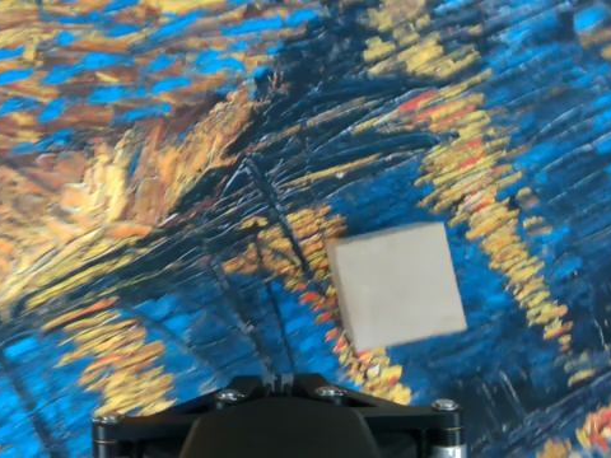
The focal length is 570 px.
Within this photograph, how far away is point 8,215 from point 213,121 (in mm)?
139

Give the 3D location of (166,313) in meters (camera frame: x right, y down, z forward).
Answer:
(-0.087, 0.053, 0.356)

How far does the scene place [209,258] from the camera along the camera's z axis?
14.02 inches

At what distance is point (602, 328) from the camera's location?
369mm

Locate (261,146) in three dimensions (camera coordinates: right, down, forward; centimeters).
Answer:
(-2.7, -5.1, 35.5)

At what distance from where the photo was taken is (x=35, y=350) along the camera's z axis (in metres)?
0.353

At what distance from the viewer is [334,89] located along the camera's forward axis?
35.7cm

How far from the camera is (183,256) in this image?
1.166 ft

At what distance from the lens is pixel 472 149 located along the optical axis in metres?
0.362

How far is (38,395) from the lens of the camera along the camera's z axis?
0.354 metres

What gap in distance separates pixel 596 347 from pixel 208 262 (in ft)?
0.819

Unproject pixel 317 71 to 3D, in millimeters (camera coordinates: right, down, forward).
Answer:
(7, -97, 356)

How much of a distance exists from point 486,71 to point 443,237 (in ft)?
0.399

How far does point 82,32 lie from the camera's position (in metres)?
0.347

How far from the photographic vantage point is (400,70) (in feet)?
1.174

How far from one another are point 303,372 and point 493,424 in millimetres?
125

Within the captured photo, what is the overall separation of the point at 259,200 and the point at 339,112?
7.4 centimetres
